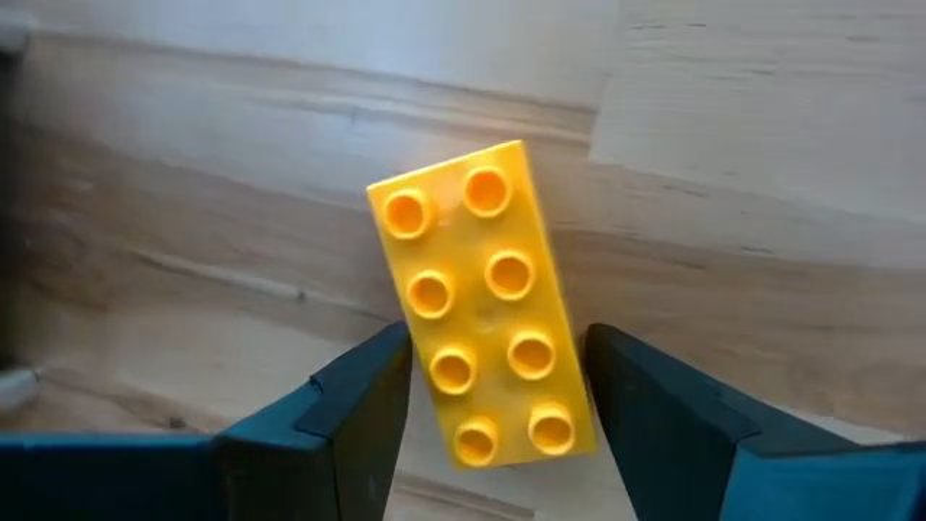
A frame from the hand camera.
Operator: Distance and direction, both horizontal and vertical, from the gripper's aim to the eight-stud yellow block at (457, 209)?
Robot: Adjust 12 mm left and 35 mm up.
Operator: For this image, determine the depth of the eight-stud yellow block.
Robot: About 88 mm.
